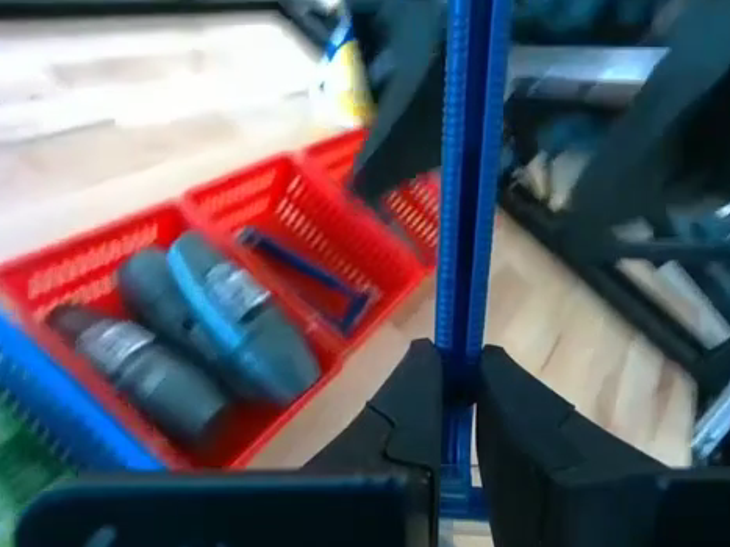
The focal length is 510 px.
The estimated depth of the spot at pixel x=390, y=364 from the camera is 16 in.
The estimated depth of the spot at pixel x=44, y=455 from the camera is 10 in.
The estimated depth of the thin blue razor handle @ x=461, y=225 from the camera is 3 in.
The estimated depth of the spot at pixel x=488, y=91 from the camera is 3 in.
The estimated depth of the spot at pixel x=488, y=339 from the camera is 18 in.
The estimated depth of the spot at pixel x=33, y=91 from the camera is 16 in.
